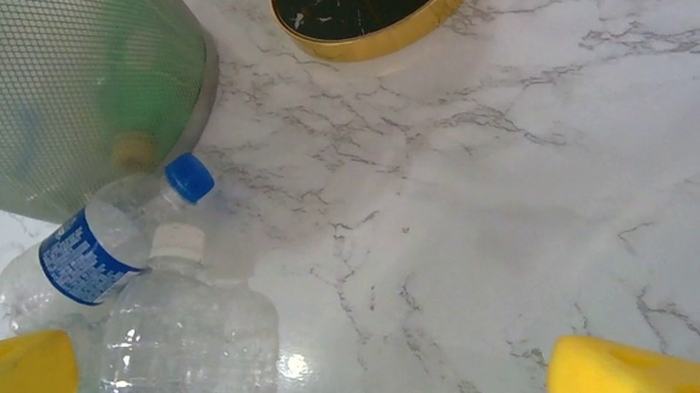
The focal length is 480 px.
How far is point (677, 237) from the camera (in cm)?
20.0
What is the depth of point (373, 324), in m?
0.246
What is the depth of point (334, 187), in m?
0.291
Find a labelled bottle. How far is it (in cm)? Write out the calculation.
Location: (82, 264)
Opposite edges: (11, 325), (205, 169)
Size in pixels = sqrt((205 - 11)**2 + (325 - 169)**2) = 249 px
Physical size ~ 15.8 cm
Depth = focal length * physical size / size in pixels = 480 * 15.8 / 249 = 30.5 cm
